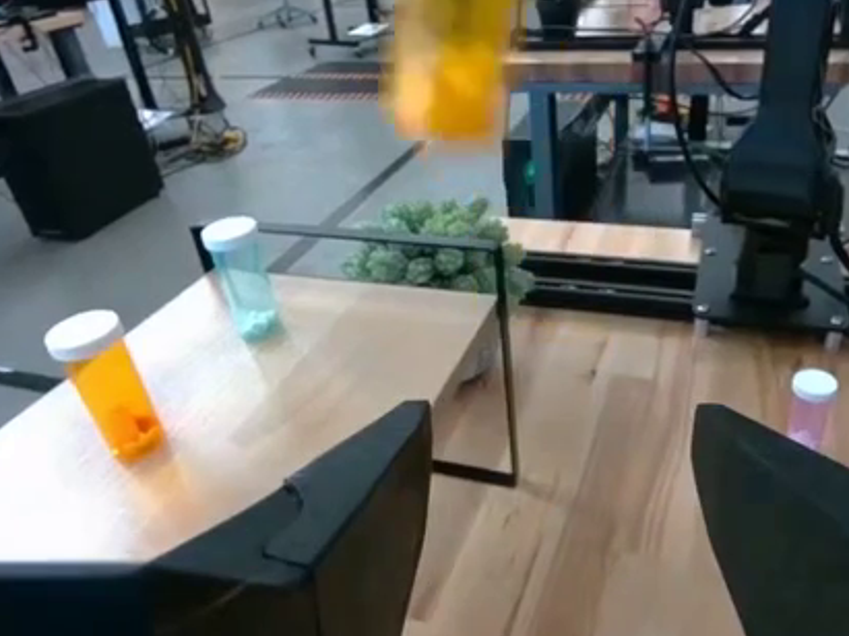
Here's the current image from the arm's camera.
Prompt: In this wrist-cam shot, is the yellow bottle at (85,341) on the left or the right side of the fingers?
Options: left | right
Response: left

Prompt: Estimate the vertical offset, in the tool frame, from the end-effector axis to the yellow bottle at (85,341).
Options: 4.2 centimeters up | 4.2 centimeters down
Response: 4.2 centimeters down

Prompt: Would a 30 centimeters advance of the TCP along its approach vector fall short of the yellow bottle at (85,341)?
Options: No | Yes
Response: No

